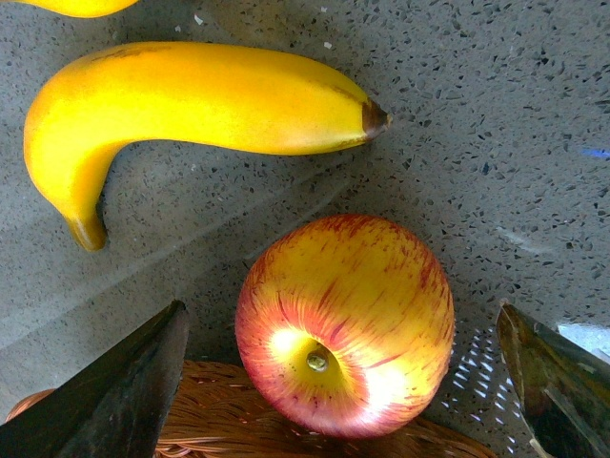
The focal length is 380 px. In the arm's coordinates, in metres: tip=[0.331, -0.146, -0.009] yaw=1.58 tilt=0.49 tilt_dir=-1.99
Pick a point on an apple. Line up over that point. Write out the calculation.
Apple: at (344, 317)
Going straight down, the gripper lands at: (337, 313)
Offset right in the image ~ 0.002 m
Offset up in the image ~ -0.001 m
Image right, in the arm's axes = (cos(yaw), sin(yaw)) = (cos(1.58), sin(1.58)) = (-0.009, 1.000)
Image up, in the arm's axes = (-sin(yaw), cos(yaw)) = (-1.000, -0.009)
Move = offset right * image right + offset up * image up = 0.002 * (-0.009, 1.000) + (-0.001) * (-1.000, -0.009) = (0.001, 0.002) m
New position = tip + move = (0.331, -0.146) + (0.001, 0.002) = (0.332, -0.144) m
Length of the move = sqrt(0.001**2 + 0.002**2) = 0.002 m
Lined up before the move (within 0.02 m)? 0.002 < 0.02, so yes
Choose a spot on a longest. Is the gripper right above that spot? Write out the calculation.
Longest: at (235, 97)
Going straight down, the gripper lands at: (337, 313)
Offset right in the image ~ -0.049 m
Offset up in the image ~ 0.054 m
Image right, in the arm's axes = (cos(yaw), sin(yaw)) = (cos(1.58), sin(1.58)) = (-0.009, 1.000)
Image up, in the arm's axes = (-sin(yaw), cos(yaw)) = (-1.000, -0.009)
Move = offset right * image right + offset up * image up = -0.049 * (-0.009, 1.000) + 0.054 * (-1.000, -0.009) = (-0.054, -0.049) m
New position = tip + move = (0.331, -0.146) + (-0.054, -0.049) = (0.277, -0.195) m
Length of the move = sqrt((-0.054)**2 + (-0.049)**2) = 0.073 m
Lined up (within 0.02 m)? 0.073 >= 0.02, so no
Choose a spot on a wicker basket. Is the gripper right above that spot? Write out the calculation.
Wicker basket: at (219, 419)
Going straight down, the gripper lands at: (337, 313)
Offset right in the image ~ -0.046 m
Offset up in the image ~ -0.060 m
Image right, in the arm's axes = (cos(yaw), sin(yaw)) = (cos(1.58), sin(1.58)) = (-0.009, 1.000)
Image up, in the arm's axes = (-sin(yaw), cos(yaw)) = (-1.000, -0.009)
Move = offset right * image right + offset up * image up = -0.046 * (-0.009, 1.000) + (-0.060) * (-1.000, -0.009) = (0.060, -0.045) m
New position = tip + move = (0.331, -0.146) + (0.060, -0.045) = (0.391, -0.191) m
Length of the move = sqrt(0.060**2 + (-0.045)**2) = 0.075 m
Lined up (within 0.02 m)? 0.075 >= 0.02, so no
